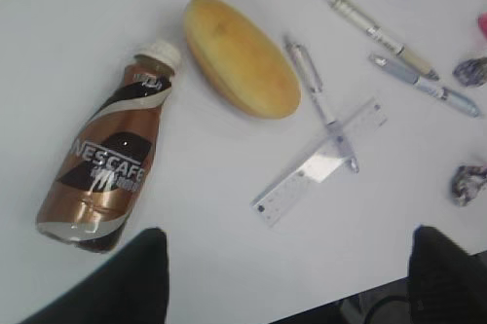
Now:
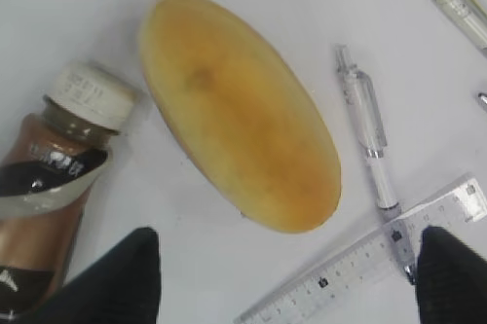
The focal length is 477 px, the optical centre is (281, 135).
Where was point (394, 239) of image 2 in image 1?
[339, 141]
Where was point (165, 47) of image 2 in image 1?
[200, 17]
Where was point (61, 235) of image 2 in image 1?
[154, 124]
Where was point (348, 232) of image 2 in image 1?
[310, 142]
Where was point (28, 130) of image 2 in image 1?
[130, 70]
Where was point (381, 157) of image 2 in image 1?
[321, 92]
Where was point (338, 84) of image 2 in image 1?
[288, 54]
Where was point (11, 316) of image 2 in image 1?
[135, 161]
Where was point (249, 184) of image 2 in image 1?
[250, 84]
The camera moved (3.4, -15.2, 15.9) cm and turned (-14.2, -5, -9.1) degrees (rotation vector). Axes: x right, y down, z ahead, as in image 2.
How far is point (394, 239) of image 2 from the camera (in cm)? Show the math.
Same point in image 1: (339, 141)
Lens distortion: small
Corrected for the turn = (339, 141) rotated by (14.2, 5, 9.1) degrees = (392, 33)
Disparity in y = 33 - 239 = -206 px
Pixels from centre = 33 - 135 = -102 px
Depth = (focal length × move down - pixels from centre × move ahead) / disparity = (477 × (-15.2) - (-102) × 15.9) / (-206) = (-7250.4 - (-1621.8)) / (-206) = -5628.6 / (-206) = 27.3 cm
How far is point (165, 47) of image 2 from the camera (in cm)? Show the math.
Same point in image 1: (200, 17)
Lens distortion: small
Corrected for the turn = (200, 17) rotated by (14.2, 5, 9.1) degrees = (268, -127)
Disparity in y = -127 - 47 = -174 px
Pixels from centre = -127 - 135 = -262 px
Depth = (focal length × move down - pixels from centre × move ahead) / disparity = (477 × (-15.2) - (-262) × 15.9) / (-174) = (-7250.4 - (-4165.8)) / (-174) = -3084.6 / (-174) = 17.7 cm
